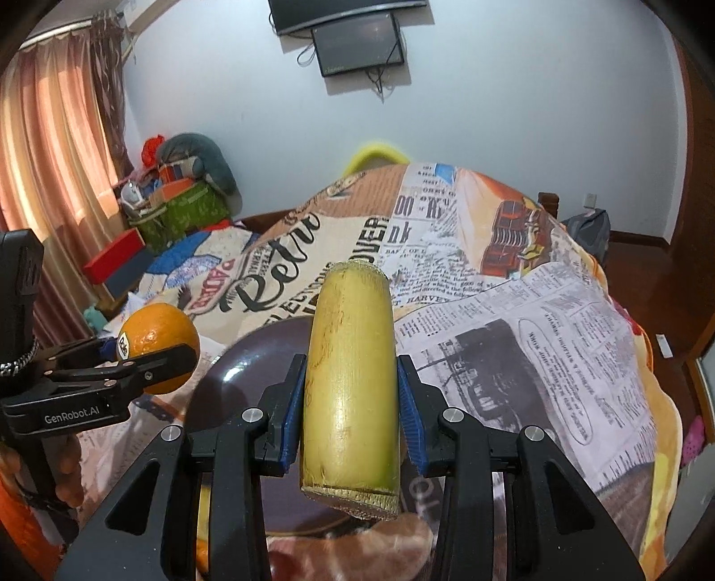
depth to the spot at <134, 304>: 61.5 centimeters
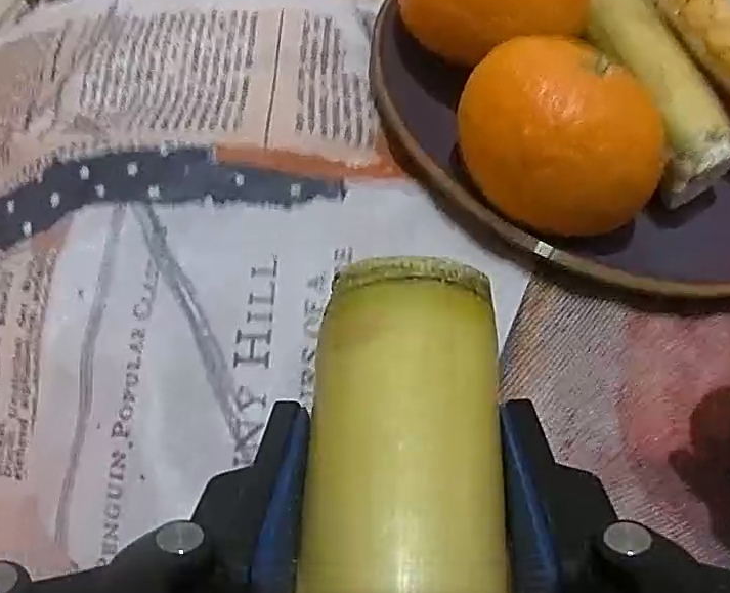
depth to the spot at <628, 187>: 15.7 centimeters
